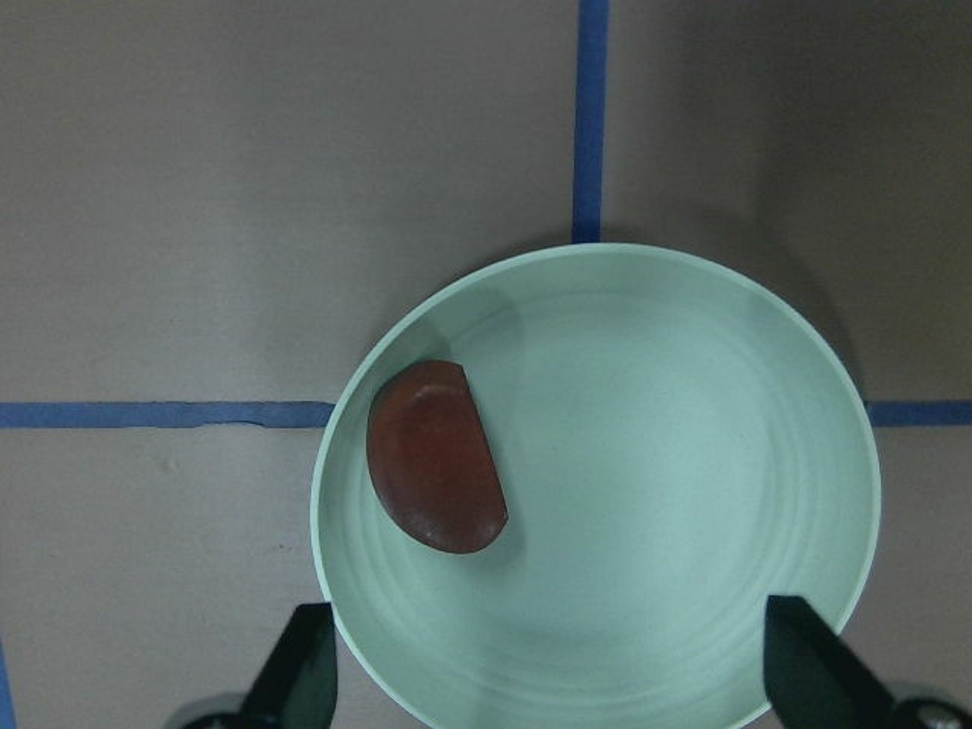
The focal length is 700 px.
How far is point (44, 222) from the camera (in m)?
0.244
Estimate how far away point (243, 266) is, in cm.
24.8
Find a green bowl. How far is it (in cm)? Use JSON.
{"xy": [679, 433], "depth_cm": 26.0}
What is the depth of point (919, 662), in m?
0.289
